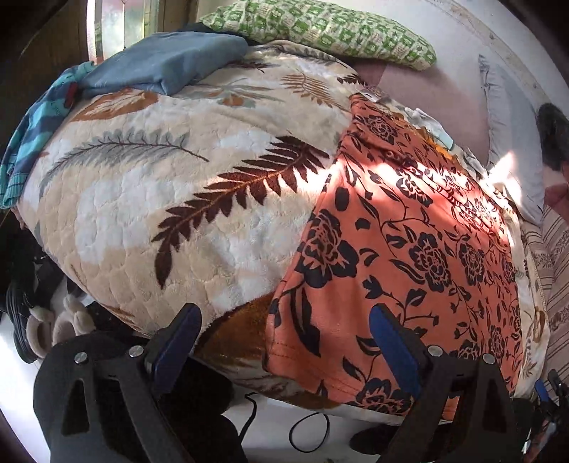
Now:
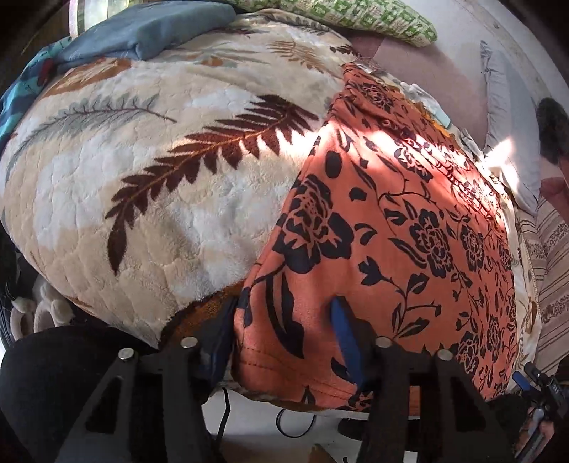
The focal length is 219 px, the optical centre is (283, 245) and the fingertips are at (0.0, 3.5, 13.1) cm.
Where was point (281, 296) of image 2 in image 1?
[302, 306]
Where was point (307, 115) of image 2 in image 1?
[319, 153]
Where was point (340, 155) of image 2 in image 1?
[348, 190]
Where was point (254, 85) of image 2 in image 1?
[273, 127]
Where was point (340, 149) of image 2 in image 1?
[348, 185]
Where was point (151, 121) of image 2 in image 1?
[185, 159]
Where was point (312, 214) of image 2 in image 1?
[325, 242]
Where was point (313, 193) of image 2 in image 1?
[325, 225]
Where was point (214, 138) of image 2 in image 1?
[242, 177]
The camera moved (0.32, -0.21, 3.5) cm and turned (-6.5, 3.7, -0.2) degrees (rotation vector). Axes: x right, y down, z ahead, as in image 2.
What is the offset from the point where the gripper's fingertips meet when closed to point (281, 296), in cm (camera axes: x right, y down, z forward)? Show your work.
Same point in image 1: (302, 306)
Lens distortion: small
Without the rotation = (302, 306) rotated by (6.5, -3.7, 0.2) degrees = (287, 280)
Shift in y = 280 - 296 = -16 px
Pixels from centre = 280 - 245 = 35 px
Depth = (focal length * move down - pixels from centre * move ahead) / shift = (219 * (-0.21) - 35 * 3.5) / (-16) = (-45.99 - 122.5) / (-16) = -168.49 / (-16) = 10.5 cm
Right of the camera = (x - centre x) * depth / focal length = (281 - 283) * 10.5 / 219 = -0.1 cm
Down from the camera = (y - centre y) * depth / focal length = (296 - 245) * 10.5 / 219 = 2.4 cm
From the fingertips = (right, down, depth) - fingertips = (-0.1, 2.4, 10.5) - (0.0, 3.5, 13.1) = (-0.1, -1.1, -2.6) cm
Would the fingertips close on that exact spot? maybe
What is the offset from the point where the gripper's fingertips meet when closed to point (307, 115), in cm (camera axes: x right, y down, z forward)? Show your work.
Same point in image 1: (319, 153)
Lens distortion: too large to triangulate
Estimated depth: about 19.0 cm
Right of the camera: about 2.4 cm
Down from the camera: about -13.0 cm
From the fingertips = (right, down, depth) - fingertips = (2.4, -13.0, 19.0) - (0.0, 3.5, 13.1) = (2.4, -16.5, 5.9) cm
Would the fingertips close on that exact spot? no
